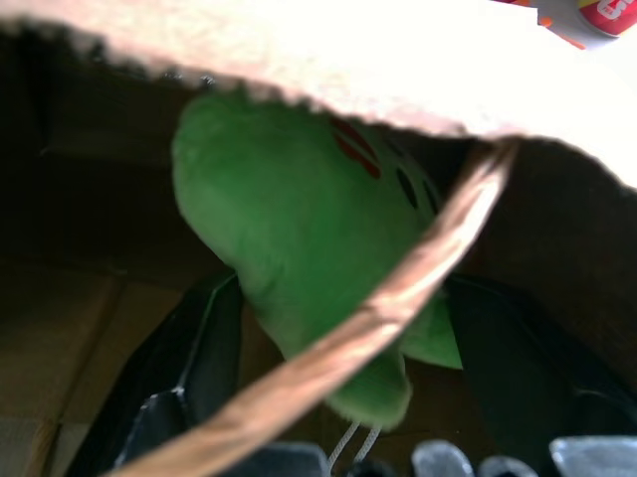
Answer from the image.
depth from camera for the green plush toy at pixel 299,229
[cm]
Looks like 8.9 cm.
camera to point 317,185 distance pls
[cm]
Close to 9.1 cm.
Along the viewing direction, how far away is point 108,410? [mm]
60 mm, roughly.
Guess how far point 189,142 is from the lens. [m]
That's 0.087 m.
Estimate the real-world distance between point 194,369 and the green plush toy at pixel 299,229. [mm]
About 37 mm, straight-line.
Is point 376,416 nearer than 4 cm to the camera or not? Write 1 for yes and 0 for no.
0
